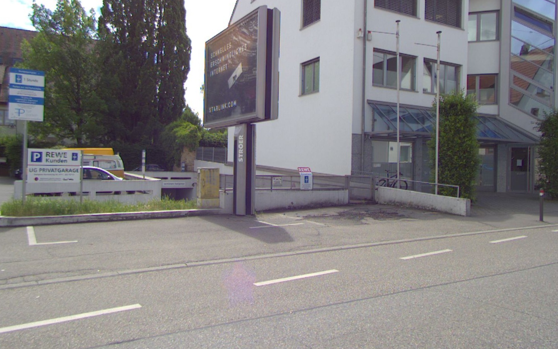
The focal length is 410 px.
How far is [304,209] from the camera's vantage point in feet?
40.6

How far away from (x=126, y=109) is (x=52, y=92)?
7101 mm

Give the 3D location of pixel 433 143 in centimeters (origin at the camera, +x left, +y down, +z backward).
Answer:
(-497, -97, -1359)

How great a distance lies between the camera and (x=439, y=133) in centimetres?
1503

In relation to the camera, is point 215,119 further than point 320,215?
Yes

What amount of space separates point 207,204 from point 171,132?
25.8 meters

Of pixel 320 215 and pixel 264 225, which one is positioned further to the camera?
pixel 320 215

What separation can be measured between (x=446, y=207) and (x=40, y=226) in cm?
1113

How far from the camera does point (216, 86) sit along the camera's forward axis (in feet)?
41.1

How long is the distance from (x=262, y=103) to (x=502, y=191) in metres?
14.3

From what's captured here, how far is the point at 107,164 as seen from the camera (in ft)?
66.7

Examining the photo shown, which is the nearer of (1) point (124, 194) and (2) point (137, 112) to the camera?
(1) point (124, 194)

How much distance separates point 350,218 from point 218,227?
364cm

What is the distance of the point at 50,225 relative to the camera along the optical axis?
8.56m

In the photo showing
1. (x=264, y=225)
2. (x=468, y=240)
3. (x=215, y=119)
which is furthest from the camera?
(x=215, y=119)

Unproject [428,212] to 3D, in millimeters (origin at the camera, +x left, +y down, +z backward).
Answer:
(-4285, 1029, -12183)

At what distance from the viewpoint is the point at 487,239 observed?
870 cm

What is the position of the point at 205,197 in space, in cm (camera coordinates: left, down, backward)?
(217, 65, -1186)

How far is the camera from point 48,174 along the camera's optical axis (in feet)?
31.8

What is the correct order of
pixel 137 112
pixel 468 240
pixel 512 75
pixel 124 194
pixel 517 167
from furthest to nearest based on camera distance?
pixel 137 112, pixel 512 75, pixel 517 167, pixel 124 194, pixel 468 240

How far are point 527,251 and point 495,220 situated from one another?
153 inches

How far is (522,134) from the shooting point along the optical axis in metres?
21.6

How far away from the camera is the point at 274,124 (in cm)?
2246
